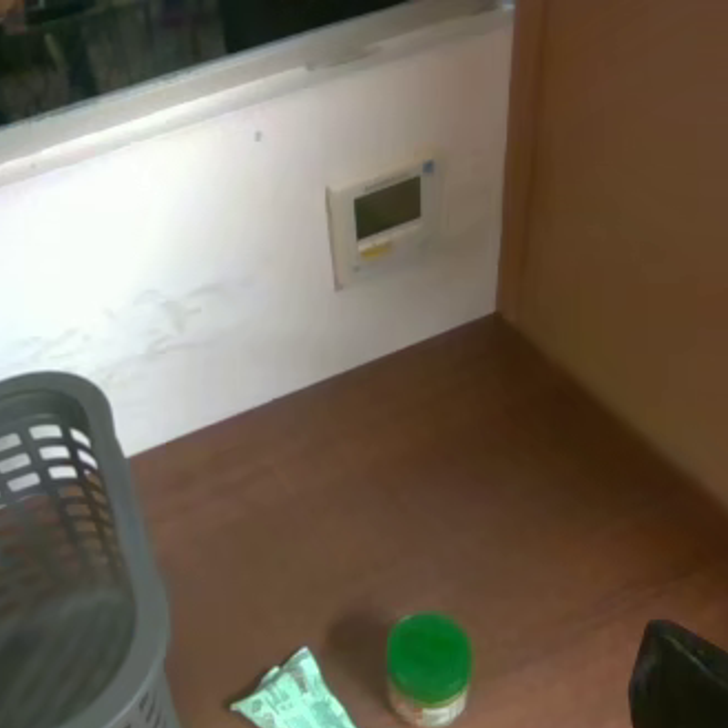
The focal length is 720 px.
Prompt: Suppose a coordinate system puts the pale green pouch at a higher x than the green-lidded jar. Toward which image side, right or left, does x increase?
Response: left

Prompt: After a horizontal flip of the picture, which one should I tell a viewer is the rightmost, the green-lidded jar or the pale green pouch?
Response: the pale green pouch

